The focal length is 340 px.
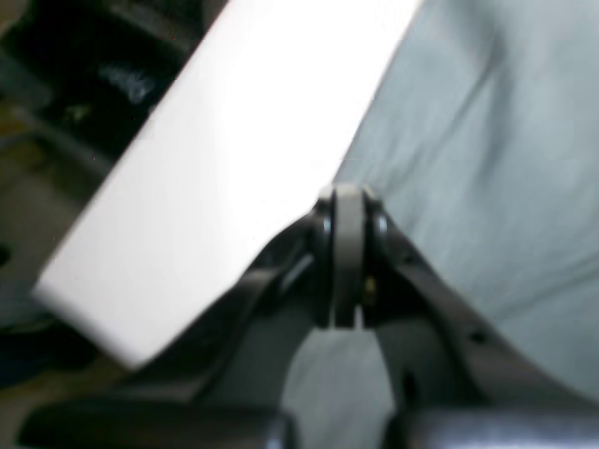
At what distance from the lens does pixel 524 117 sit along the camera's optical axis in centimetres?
23.0

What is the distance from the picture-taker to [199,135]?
0.291 meters

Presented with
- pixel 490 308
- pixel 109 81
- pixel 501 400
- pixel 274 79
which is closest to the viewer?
pixel 501 400

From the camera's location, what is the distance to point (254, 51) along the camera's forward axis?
29.7 centimetres

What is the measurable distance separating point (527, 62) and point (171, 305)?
12.60 inches

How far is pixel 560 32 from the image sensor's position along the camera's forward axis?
23.7 centimetres

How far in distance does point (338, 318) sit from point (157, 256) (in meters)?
0.204

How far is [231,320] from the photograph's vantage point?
0.066m

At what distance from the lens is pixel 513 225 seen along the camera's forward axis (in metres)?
0.217

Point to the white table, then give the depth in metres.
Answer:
(216, 156), 0.282 metres

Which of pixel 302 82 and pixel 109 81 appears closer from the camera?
pixel 302 82

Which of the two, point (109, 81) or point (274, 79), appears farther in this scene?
point (109, 81)

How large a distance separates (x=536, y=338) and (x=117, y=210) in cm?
31.9

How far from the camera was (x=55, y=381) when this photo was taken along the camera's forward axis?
0.909 metres

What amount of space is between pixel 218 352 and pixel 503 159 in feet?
0.797

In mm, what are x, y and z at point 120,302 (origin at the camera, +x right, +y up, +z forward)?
(-130, -58, 265)

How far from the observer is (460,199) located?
0.752ft

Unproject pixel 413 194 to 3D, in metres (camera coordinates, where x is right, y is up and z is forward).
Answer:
(0.083, 0.022, 0.237)
